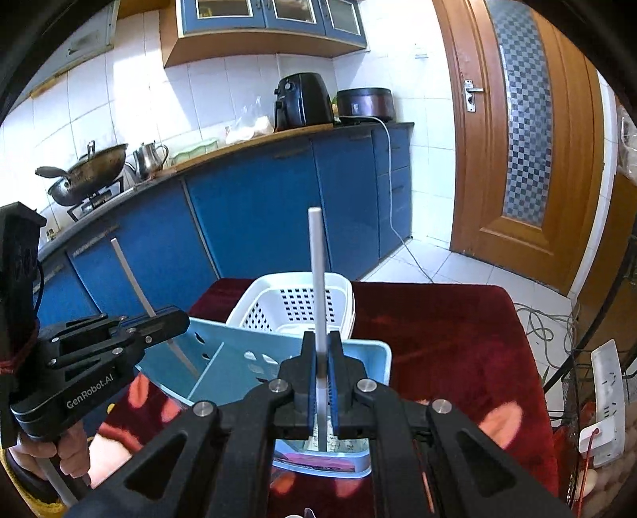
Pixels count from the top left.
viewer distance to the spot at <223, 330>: 17.1 cm.
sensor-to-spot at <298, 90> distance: 83.1 cm.
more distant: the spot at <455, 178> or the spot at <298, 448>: The spot at <455, 178>.
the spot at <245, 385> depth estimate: 18.9 cm.
